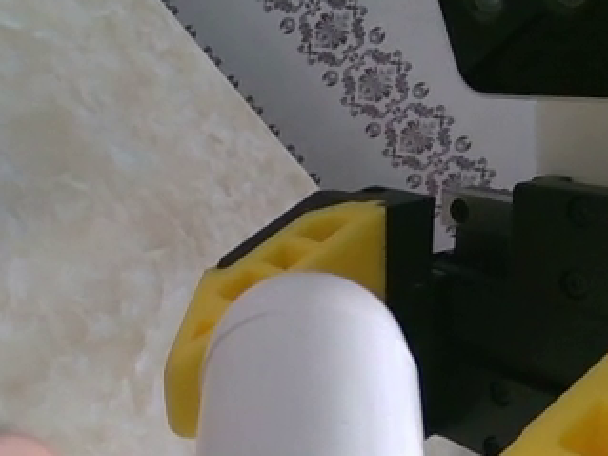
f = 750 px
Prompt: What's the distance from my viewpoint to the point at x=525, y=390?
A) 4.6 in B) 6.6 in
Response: B)

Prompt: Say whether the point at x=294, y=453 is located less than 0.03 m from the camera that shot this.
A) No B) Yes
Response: A)

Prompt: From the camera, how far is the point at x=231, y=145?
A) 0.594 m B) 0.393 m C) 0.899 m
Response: A)

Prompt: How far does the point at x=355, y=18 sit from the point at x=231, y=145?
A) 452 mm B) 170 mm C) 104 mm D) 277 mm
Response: B)

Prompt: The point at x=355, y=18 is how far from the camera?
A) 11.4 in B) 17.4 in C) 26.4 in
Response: C)

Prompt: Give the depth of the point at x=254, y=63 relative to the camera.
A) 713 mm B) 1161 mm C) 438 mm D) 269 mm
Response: A)

